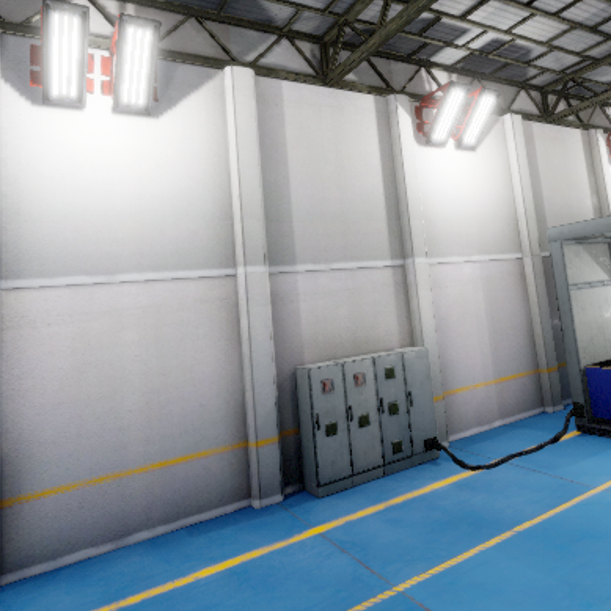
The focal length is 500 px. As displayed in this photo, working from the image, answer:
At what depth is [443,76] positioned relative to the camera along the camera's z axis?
474 inches

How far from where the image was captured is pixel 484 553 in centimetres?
674

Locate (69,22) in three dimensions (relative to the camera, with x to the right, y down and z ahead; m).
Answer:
(-3.48, -4.24, 7.37)

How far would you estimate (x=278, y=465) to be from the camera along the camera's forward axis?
9.49 metres

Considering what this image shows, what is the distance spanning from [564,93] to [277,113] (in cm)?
1009

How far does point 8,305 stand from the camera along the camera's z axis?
7986 mm

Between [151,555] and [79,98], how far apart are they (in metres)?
7.03

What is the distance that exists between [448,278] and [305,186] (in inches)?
165

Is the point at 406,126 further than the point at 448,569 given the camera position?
Yes

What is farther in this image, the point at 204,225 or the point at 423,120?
the point at 423,120

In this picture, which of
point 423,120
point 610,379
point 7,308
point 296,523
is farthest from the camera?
point 423,120

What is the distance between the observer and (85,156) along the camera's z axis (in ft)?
27.6

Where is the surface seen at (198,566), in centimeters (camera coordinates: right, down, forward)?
(-137, 343, 763)

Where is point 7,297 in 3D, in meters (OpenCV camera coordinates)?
(-4.30, -0.20, 7.97)

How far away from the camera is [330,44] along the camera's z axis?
10464mm

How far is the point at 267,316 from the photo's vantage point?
9.47m

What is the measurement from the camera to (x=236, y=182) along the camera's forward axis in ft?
30.5

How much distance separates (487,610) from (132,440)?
5.63 metres

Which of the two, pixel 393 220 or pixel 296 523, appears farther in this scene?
pixel 393 220

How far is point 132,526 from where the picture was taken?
869 cm

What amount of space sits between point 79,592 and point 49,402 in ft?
8.26

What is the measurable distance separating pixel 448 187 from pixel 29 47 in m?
8.90

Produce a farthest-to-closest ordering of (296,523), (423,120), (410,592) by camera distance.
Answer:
(423,120), (296,523), (410,592)
